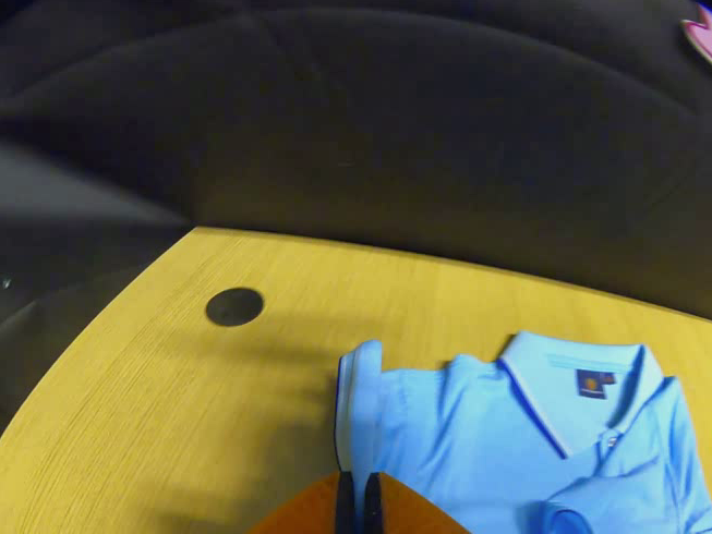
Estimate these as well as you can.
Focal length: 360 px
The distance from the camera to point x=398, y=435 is 20 cm.
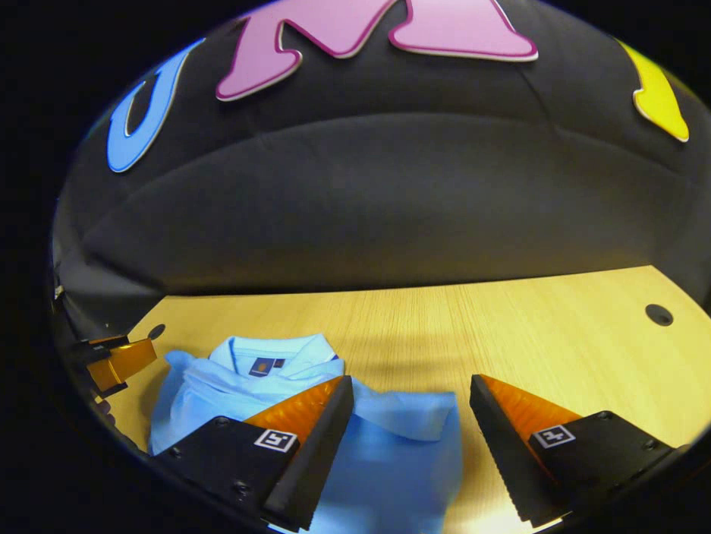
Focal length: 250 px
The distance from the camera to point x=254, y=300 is 39 cm.
